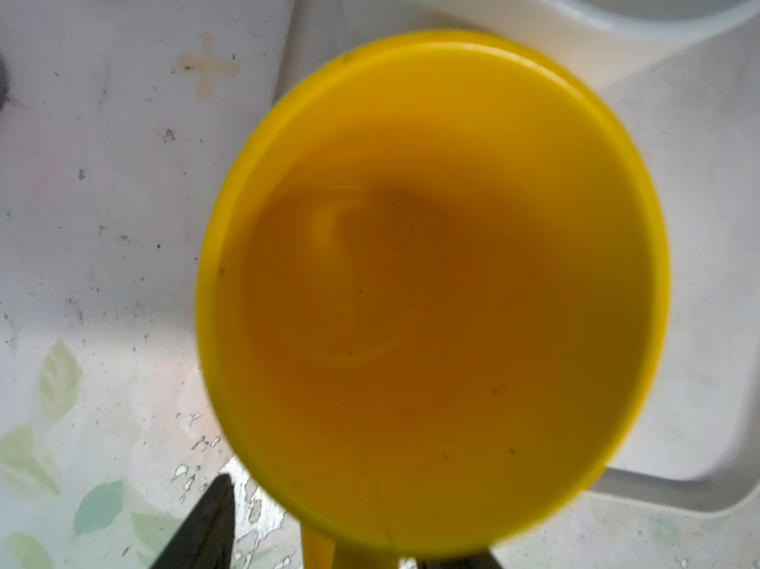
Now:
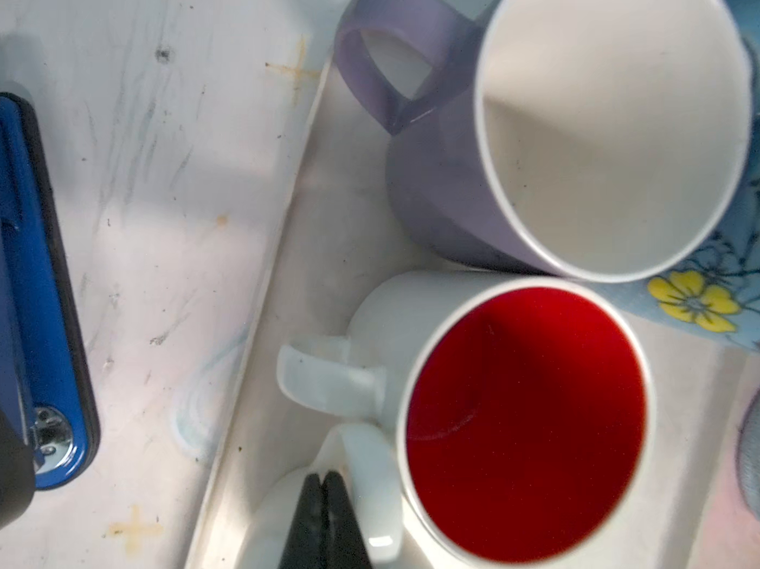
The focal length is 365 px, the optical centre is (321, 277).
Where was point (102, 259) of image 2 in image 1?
out of view
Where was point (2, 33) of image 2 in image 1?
out of view
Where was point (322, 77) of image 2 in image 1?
out of view
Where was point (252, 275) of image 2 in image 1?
out of view
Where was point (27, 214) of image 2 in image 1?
out of view
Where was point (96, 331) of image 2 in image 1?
out of view
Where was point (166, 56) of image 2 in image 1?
out of view
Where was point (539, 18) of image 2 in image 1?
out of view
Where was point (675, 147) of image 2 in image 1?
out of view
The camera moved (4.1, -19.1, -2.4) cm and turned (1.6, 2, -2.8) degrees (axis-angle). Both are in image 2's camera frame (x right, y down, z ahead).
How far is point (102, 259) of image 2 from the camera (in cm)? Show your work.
Same point in image 1: out of view, so can't triangulate
Depth ~ 16.6 cm
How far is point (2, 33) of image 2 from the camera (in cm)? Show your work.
Same point in image 1: out of view, so can't triangulate
Depth ~ 15.5 cm
